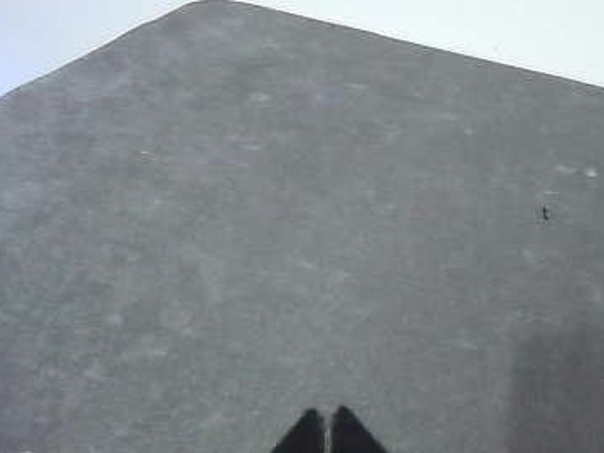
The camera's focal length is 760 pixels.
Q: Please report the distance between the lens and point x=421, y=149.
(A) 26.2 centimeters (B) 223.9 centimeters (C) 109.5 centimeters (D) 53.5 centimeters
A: D
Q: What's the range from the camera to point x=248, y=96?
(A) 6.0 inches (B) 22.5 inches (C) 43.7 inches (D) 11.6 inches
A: B
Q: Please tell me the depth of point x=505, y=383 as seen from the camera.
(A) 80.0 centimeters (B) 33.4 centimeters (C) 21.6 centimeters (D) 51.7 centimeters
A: B
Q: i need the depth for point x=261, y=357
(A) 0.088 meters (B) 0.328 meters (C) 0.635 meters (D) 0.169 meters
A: B
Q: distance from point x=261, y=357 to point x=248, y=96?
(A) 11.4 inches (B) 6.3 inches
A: A
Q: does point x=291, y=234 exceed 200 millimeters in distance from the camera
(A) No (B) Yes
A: B
